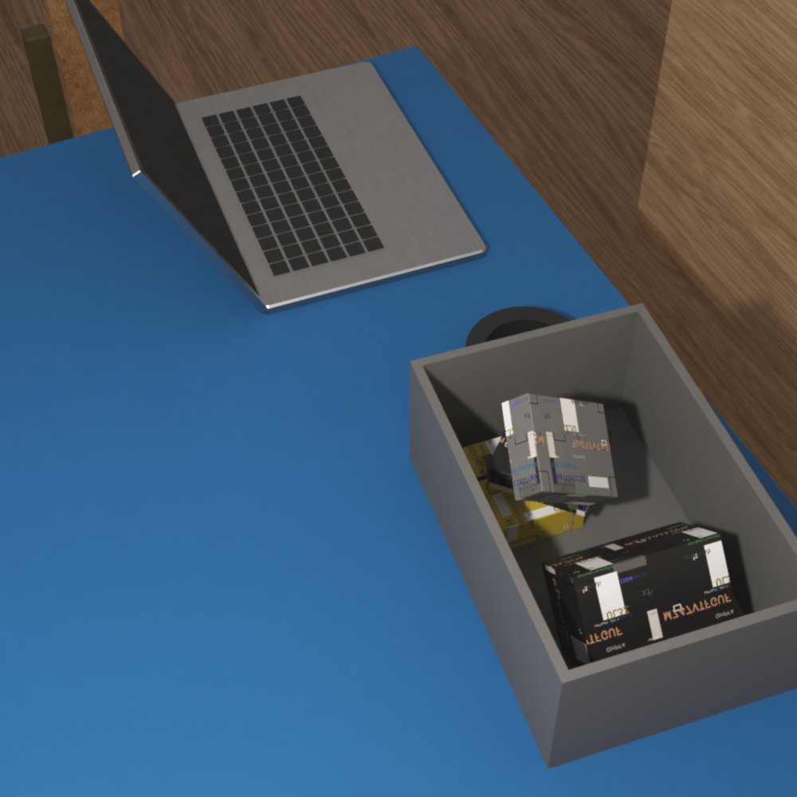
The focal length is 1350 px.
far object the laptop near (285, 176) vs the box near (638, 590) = the laptop
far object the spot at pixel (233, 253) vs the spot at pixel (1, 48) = the spot at pixel (1, 48)
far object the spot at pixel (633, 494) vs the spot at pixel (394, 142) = the spot at pixel (394, 142)
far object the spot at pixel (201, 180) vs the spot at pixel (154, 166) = the spot at pixel (201, 180)
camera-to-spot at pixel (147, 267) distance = 4.3 ft
